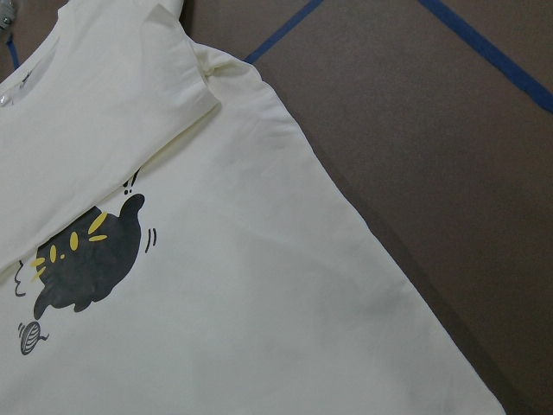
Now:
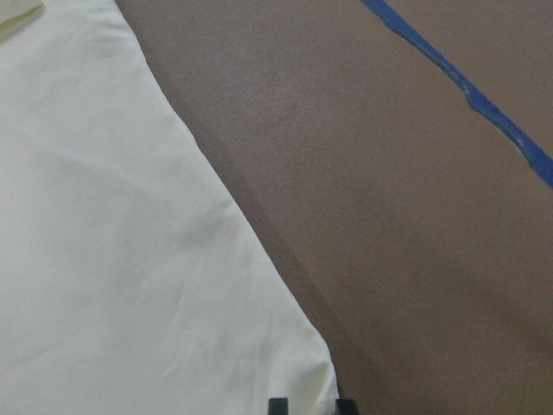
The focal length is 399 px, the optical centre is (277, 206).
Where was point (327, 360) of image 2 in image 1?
out of view
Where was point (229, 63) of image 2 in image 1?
[386, 150]
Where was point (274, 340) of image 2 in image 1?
[456, 399]
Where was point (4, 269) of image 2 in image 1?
[233, 327]
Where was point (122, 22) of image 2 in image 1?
[288, 117]
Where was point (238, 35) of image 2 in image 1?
[390, 123]
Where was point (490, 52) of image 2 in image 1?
out of view
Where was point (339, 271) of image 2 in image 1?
[508, 342]
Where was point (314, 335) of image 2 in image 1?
[493, 400]
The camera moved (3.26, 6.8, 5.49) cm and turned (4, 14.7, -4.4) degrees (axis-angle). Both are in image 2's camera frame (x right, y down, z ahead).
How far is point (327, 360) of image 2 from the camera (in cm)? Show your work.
In image 1: out of view, so can't triangulate
Depth ≈ 16.0 cm
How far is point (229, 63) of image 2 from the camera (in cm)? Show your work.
In image 1: (386, 150)
Lens distortion: small
Corrected for the turn = (386, 150) rotated by (-4, -14.7, 4.4) degrees = (283, 184)
Shift in y = 184 - 63 = 121 px
Pixels from centre = 184 - 206 = -22 px
Depth = (focal length · move down - pixels from centre · move ahead) / shift = (399 · 6.8 - (-22) · 5.49) / 121 = (2713.2 - (-120.78)) / 121 = 2833.98 / 121 = 23.4 cm
